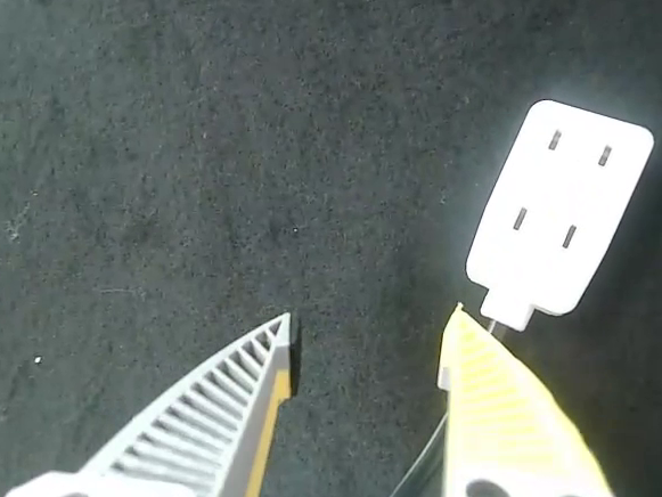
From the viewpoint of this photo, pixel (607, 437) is 13.5 centimetres away.
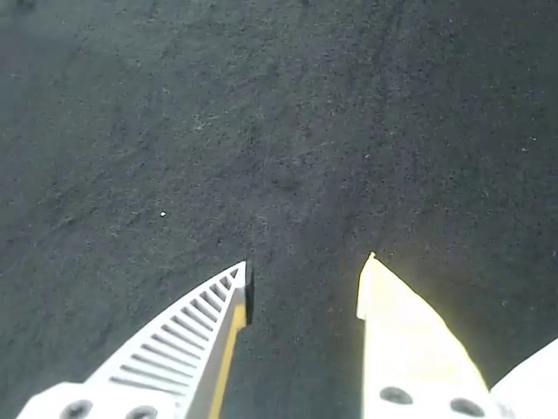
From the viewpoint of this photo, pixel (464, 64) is 20.5 centimetres away.
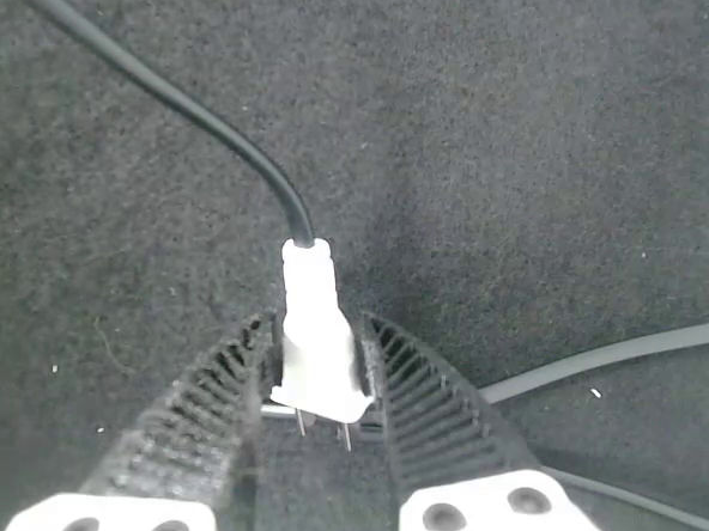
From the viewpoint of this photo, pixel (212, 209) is 16.4 centimetres away.
